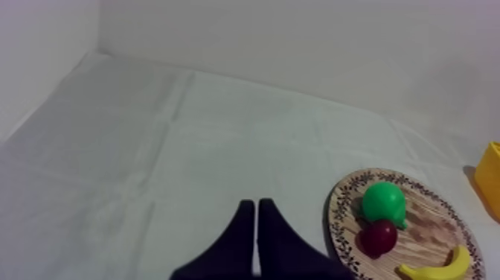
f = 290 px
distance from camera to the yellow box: 54.6 centimetres
